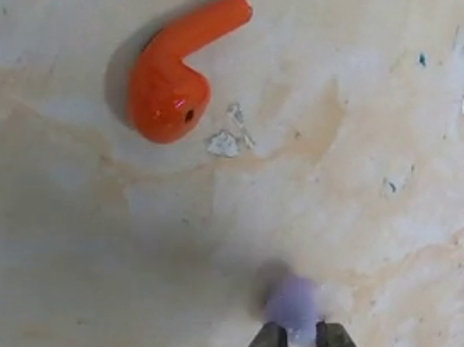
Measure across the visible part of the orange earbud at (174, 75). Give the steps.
True size ≈ 2.9 cm
Opposite edges: (144, 137), (212, 2)
Size in the image = sqrt((212 - 144)^2 + (137 - 2)^2) = 151 px
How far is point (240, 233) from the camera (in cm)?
15.2
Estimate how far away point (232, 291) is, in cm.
15.6
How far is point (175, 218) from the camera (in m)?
0.139
